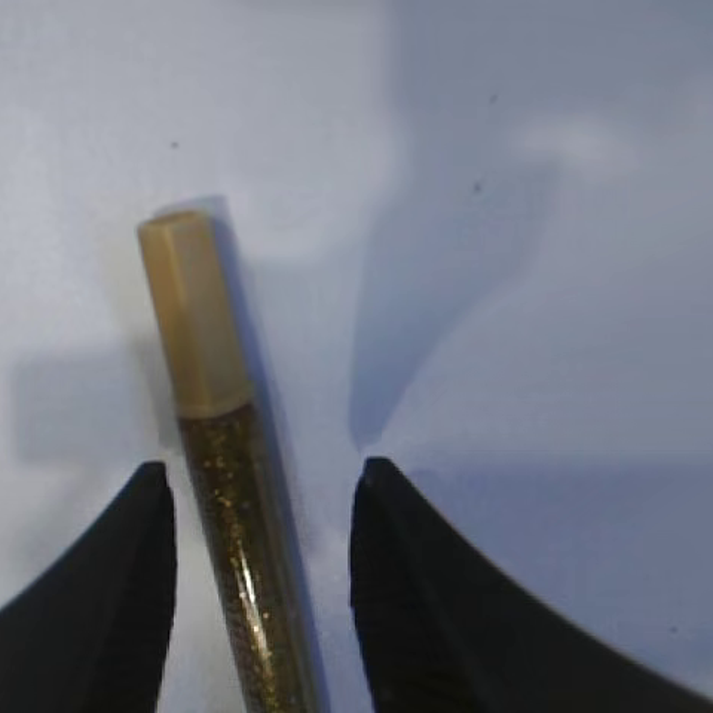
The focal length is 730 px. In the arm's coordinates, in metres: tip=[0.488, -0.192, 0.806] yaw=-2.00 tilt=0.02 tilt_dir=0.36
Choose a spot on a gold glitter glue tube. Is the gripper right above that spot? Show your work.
Gold glitter glue tube: pixel (226, 492)
Where the gripper would land: (259, 470)
Gap right in the image ≈ -0.005 m
Gap up in the image ≈ -0.003 m
Image right, in the arm's axes = (cos(yaw), sin(yaw)) = (cos(-2.00), sin(-2.00)) = (-0.416, -0.909)
Image up, in the arm's axes = (-sin(yaw), cos(yaw)) = (0.909, -0.416)
Move = gap right × image right + gap up × image up = -0.005 × (-0.416, -0.909) + (-0.003) × (0.909, -0.416) = (-0.001, 0.006) m
Goal = tip + move = (0.488, -0.192) + (-0.001, 0.006) = (0.487, -0.186) m
Length of the move = √((-0.001)² + 0.006²) = 0.006 m
Lined up (within 0.02 m)? 0.006 < 0.02, so yes
